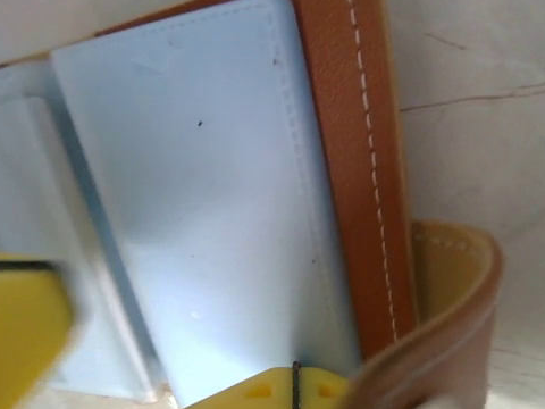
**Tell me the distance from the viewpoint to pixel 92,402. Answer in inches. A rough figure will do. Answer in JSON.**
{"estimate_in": 7}

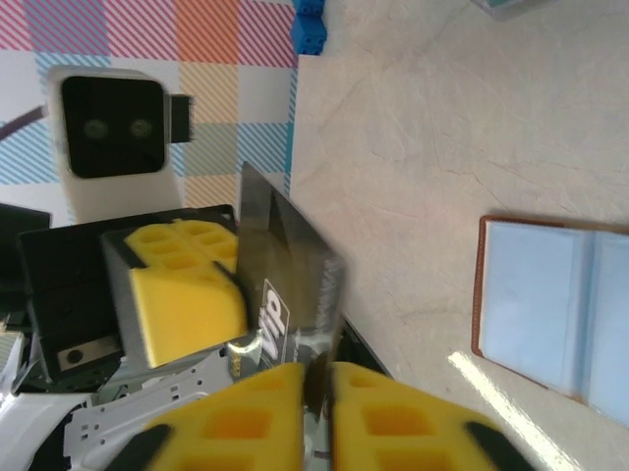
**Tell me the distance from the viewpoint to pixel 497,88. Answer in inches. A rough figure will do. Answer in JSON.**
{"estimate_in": 10}

